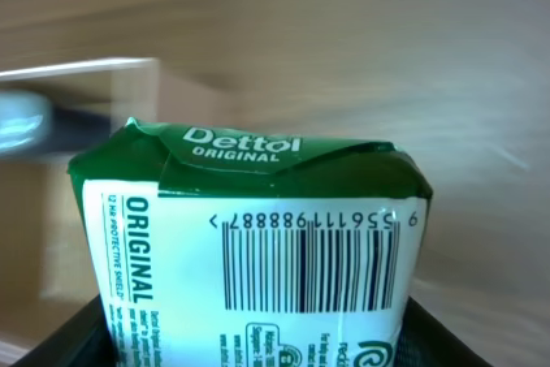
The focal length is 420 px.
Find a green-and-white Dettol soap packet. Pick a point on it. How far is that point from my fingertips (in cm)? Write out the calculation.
Where the fingertips would meet: pixel (250, 301), depth ≈ 9.5 cm
Green-and-white Dettol soap packet: pixel (256, 228), depth ≈ 6.2 cm
Forward = object depth - fingertip depth = 6.2 - 9.5 = -3.3 cm
Right of the fingertips ≈ 0.1 cm
Down from the fingertips ≈ -2.3 cm
Straight-line distance = sqrt(forward^2 + right^2 + down^2) = sqrt((-3.3)^2 + 0.1^2 + (-2.3)^2) = 4.0 cm
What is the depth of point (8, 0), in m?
0.457
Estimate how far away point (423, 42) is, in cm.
27.4
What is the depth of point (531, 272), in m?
0.238
